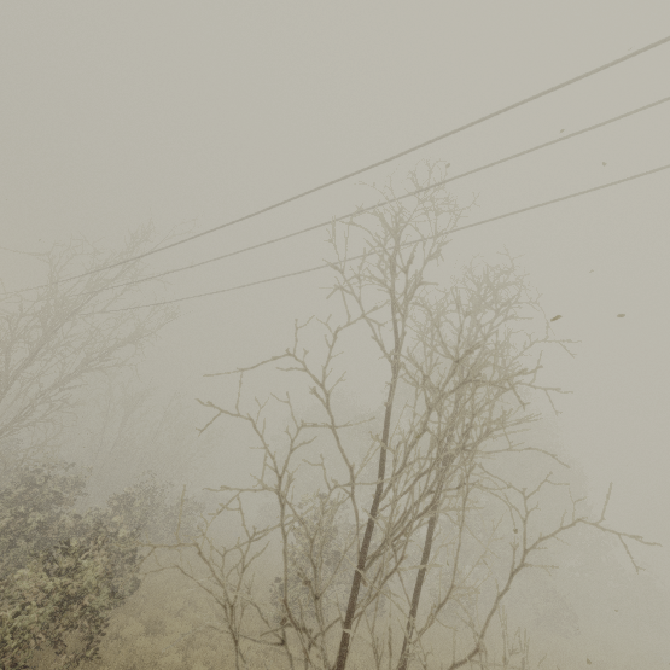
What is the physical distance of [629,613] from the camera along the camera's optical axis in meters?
27.4

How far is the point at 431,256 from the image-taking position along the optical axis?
807 cm

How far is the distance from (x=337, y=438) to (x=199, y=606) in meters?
11.1

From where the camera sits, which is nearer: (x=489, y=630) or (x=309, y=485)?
(x=489, y=630)

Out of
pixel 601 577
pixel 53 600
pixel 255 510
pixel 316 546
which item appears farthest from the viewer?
pixel 255 510

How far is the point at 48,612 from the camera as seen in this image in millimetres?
7760

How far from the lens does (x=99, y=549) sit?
30.2 ft

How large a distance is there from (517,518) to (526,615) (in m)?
5.94

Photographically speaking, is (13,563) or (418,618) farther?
(418,618)

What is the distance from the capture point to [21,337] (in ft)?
61.1

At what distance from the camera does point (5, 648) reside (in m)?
7.25

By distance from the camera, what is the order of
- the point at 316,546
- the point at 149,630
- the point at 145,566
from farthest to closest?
the point at 145,566, the point at 316,546, the point at 149,630

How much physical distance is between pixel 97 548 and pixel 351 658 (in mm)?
7661

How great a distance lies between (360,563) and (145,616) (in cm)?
1020

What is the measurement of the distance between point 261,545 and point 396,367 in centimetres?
2676

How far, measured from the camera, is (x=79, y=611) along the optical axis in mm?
8036

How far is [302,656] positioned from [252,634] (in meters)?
1.58

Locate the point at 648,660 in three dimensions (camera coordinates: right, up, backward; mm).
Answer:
(15436, -15991, -18963)

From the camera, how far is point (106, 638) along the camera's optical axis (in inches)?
401

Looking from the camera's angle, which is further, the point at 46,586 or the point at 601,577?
the point at 601,577

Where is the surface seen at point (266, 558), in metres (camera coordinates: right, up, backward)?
(-4.35, -14.36, -25.33)

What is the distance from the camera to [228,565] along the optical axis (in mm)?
19745
